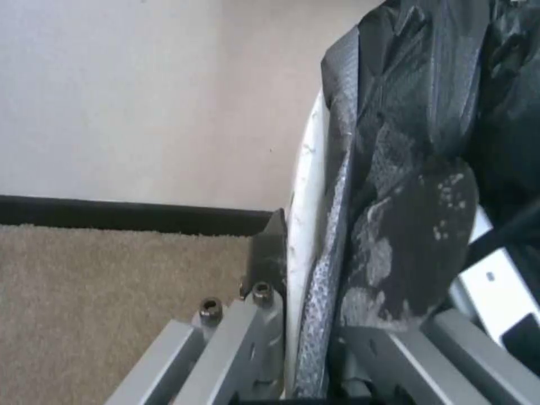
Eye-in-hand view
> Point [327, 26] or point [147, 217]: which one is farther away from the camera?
Point [147, 217]
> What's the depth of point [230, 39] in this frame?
15 inches
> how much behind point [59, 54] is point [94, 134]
3 inches
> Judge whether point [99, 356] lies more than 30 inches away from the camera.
No
